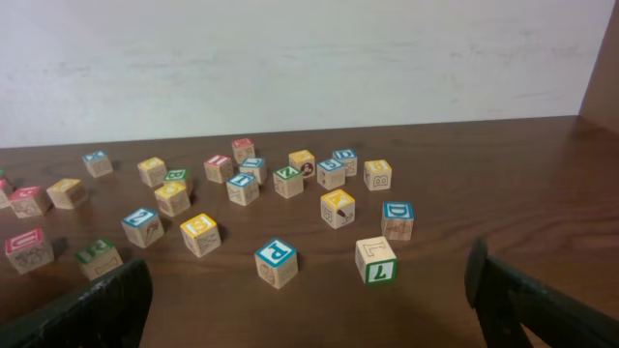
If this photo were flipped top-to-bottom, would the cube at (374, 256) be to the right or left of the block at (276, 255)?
right

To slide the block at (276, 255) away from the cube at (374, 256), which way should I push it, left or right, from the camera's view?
left

